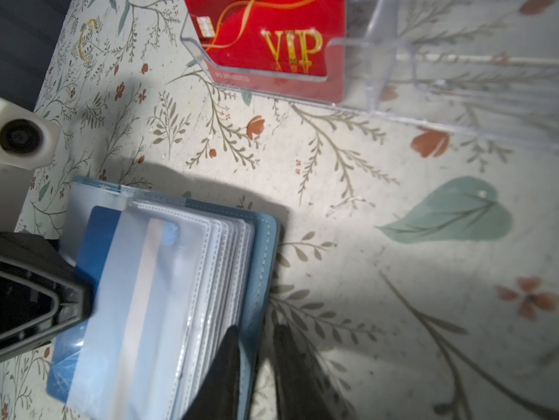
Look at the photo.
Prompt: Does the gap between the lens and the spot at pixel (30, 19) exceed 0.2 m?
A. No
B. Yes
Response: B

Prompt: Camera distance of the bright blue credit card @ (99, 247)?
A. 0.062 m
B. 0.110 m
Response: B

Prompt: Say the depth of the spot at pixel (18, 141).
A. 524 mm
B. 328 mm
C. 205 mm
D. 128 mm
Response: D

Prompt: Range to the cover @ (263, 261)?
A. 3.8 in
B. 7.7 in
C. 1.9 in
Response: A

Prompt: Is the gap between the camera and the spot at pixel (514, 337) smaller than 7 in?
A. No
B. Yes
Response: B

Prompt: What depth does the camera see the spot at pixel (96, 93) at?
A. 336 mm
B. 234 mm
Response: B

